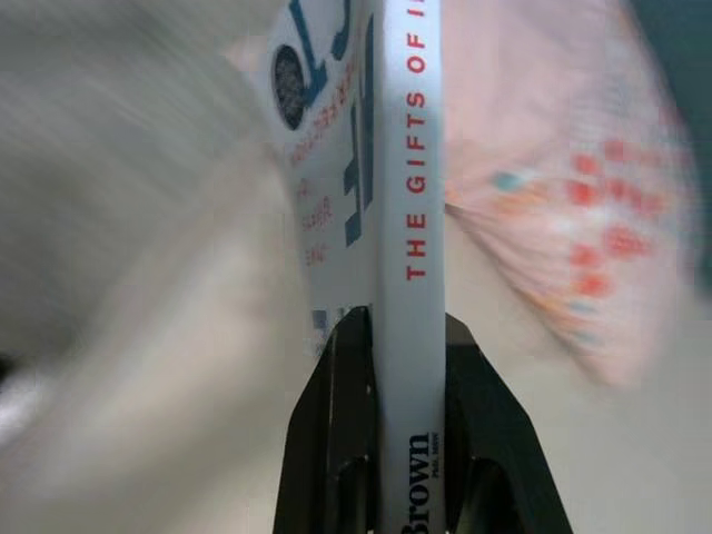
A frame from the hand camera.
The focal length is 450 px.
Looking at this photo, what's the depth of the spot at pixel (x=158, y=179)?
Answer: 85.6 cm
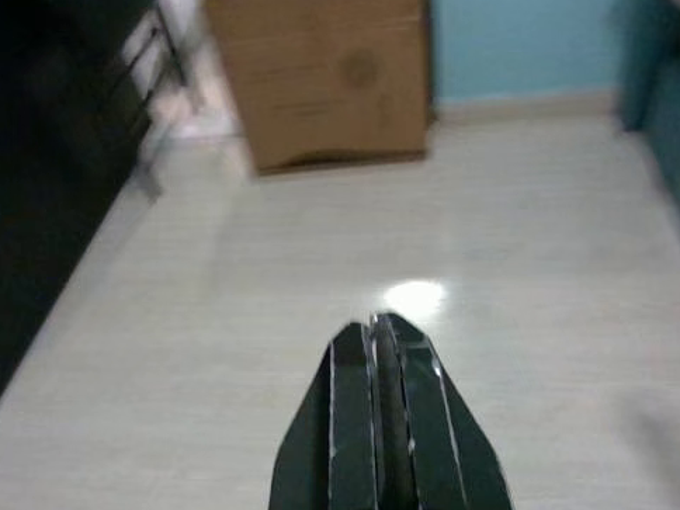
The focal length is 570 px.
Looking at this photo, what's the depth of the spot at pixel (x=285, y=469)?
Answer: 7.3 cm
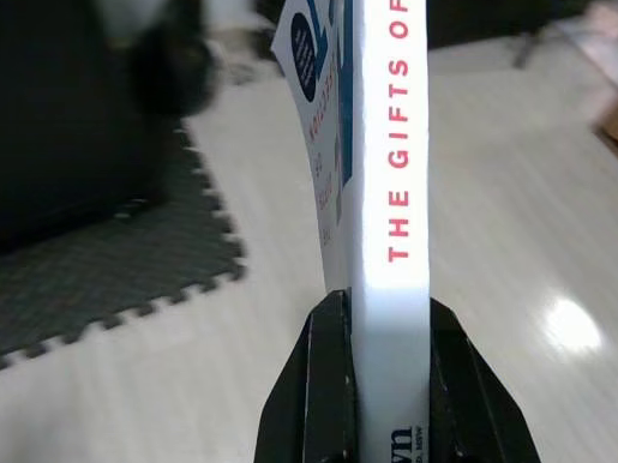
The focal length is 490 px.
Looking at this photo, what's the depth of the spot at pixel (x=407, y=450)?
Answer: 7.0 cm
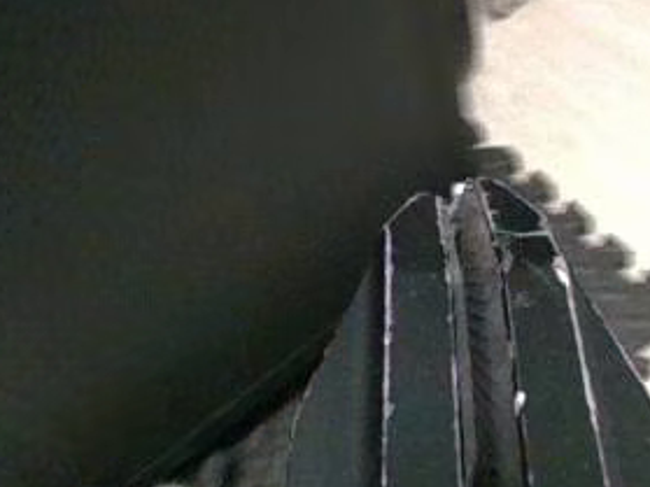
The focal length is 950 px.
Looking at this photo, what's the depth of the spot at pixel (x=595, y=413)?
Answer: 7.5 cm
